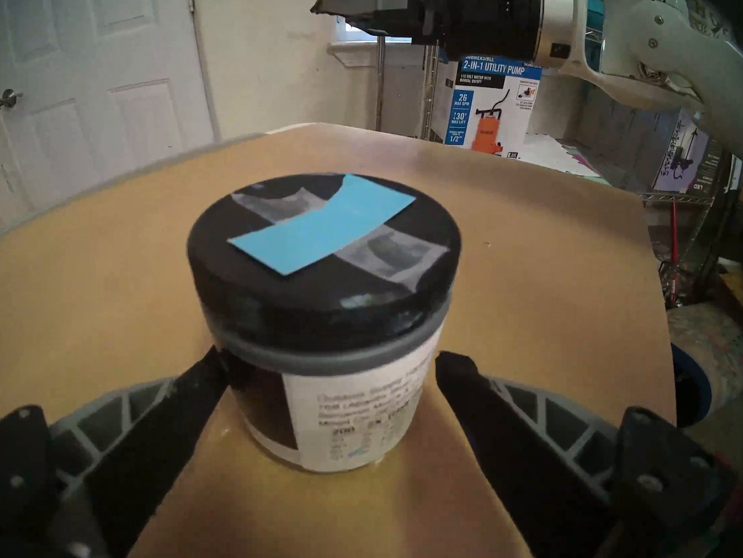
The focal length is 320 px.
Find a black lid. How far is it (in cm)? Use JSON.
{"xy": [329, 305], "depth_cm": 5.7}
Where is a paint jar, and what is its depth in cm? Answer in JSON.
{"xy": [326, 347], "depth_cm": 6.3}
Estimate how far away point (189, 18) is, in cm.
83.1
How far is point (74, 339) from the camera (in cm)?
15.2
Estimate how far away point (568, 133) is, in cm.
114.9
